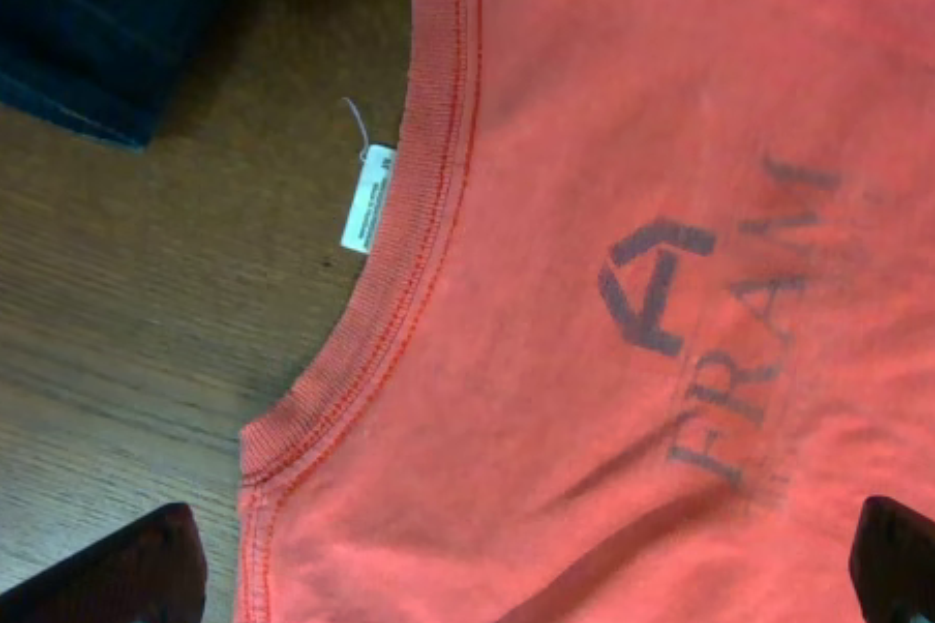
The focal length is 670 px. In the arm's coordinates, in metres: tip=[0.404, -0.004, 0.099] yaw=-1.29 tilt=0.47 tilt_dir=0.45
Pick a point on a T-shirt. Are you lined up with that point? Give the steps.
T-shirt: pixel (776, 280)
Going straight down, the gripper lands at: (560, 417)
Offset right in the image ≈ 0.062 m
Offset up in the image ≈ 0.041 m
Image right, in the arm's axes = (cos(yaw), sin(yaw)) = (cos(-1.29), sin(-1.29)) = (0.277, -0.961)
Image up, in the arm's axes = (-sin(yaw), cos(yaw)) = (0.961, 0.277)
Move = offset right * image right + offset up * image up = 0.062 * (0.277, -0.961) + 0.041 * (0.961, 0.277) = (0.057, -0.048) m
Goal = tip + move = (0.404, -0.004) + (0.057, -0.048) = (0.461, -0.052) m
Distance to move = sqrt(0.057^2 + (-0.048)^2) = 0.075 m
Lined up (within 0.02 m)? 0.075 >= 0.02, so no
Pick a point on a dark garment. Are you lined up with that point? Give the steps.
Dark garment: pixel (61, 11)
Going straight down, the gripper lands at: (560, 417)
Offset right in the image ≈ -0.132 m
Offset up in the image ≈ 0.110 m
Image right, in the arm's axes = (cos(yaw), sin(yaw)) = (cos(-1.29), sin(-1.29)) = (0.277, -0.961)
Image up, in the arm's axes = (-sin(yaw), cos(yaw)) = (0.961, 0.277)
Move = offset right * image right + offset up * image up = -0.132 * (0.277, -0.961) + 0.110 * (0.961, 0.277) = (0.069, 0.157) m
Goal = tip + move = (0.404, -0.004) + (0.069, 0.157) = (0.473, 0.153) m
Distance to move = sqrt(0.069^2 + 0.157^2) = 0.171 m
Lined up (within 0.02 m)? 0.171 >= 0.02, so no
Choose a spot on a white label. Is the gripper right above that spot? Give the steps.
White label: pixel (377, 170)
Going straight down, the gripper lands at: (560, 417)
Offset right in the image ≈ -0.056 m
Offset up in the image ≈ 0.073 m
Image right, in the arm's axes = (cos(yaw), sin(yaw)) = (cos(-1.29), sin(-1.29)) = (0.277, -0.961)
Image up, in the arm's axes = (-sin(yaw), cos(yaw)) = (0.961, 0.277)
Move = offset right * image right + offset up * image up = -0.056 * (0.277, -0.961) + 0.073 * (0.961, 0.277) = (0.055, 0.074) m
Goal = tip + move = (0.404, -0.004) + (0.055, 0.074) = (0.459, 0.070) m
Distance to move = sqrt(0.055^2 + 0.074^2) = 0.092 m
Lined up (within 0.02 m)? 0.092 >= 0.02, so no
